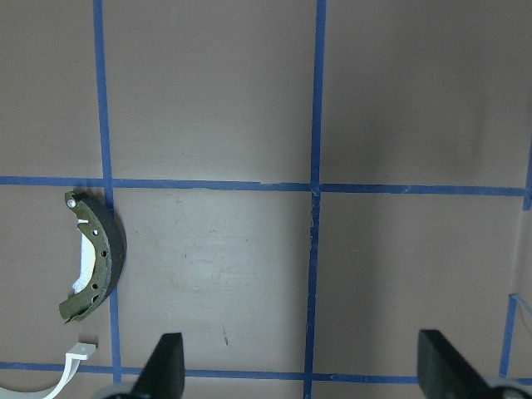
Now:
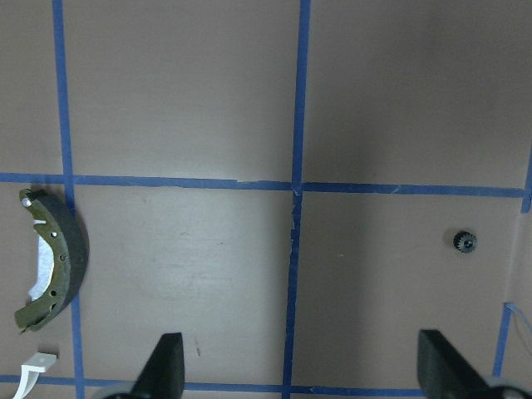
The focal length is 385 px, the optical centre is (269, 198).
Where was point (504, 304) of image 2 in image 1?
[510, 296]
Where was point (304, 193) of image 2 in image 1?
[322, 193]
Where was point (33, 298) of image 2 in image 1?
[76, 291]
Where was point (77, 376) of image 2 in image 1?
[115, 365]
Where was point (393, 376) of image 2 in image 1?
[406, 363]
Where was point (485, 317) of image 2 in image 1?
[492, 307]
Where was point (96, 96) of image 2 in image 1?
[133, 107]
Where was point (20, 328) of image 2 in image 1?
[64, 319]
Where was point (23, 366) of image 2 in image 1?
[67, 355]
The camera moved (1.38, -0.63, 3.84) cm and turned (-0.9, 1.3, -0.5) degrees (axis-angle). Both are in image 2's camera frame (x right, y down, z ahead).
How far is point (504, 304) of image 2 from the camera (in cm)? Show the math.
Match in image 1: (510, 296)
Lens distortion: small
Corrected for the turn = (510, 296) rotated by (0.9, -1.3, 0.5) degrees = (496, 290)
Parallax in y = 290 - 304 = -14 px
Pixels from centre = 290 - 198 = 92 px
Depth = (focal length × move down - pixels from centre × move ahead) / parallax = (385 × (-0.63) - 92 × 3.84) / (-14) = (-242.55 - 353.28) / (-14) = -595.83 / (-14) = 42.6 cm
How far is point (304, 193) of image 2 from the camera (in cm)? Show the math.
Match in image 1: (322, 193)
Lens distortion: small
Corrected for the turn = (322, 193) rotated by (0.9, -1.3, 0.5) degrees = (313, 187)
Parallax in x = 313 - 304 = 9 px, too small to triangulate
Depth by eye ≈ 40.1 cm
